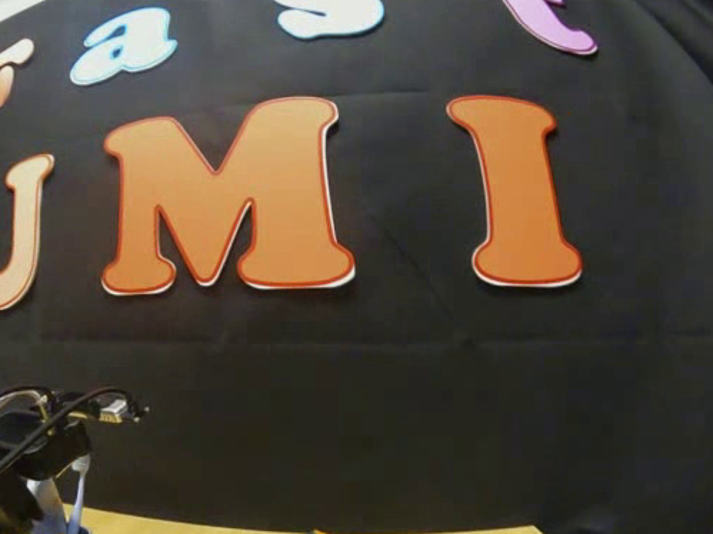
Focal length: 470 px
depth of pixel (482, 96): 61.3 centimetres
pixel (186, 80) → pixel (263, 419) length: 60.7 centimetres
d(pixel (123, 129), pixel (370, 463)): 68.1 centimetres
pixel (263, 419) camera depth: 56.7 centimetres
pixel (123, 129) distance from lens: 64.6 centimetres
distance camera to pixel (457, 450): 54.6 centimetres
viewer distance to pixel (370, 463): 55.2 centimetres
Euclidean pixel (276, 12)–pixel (457, 450): 80.8 centimetres
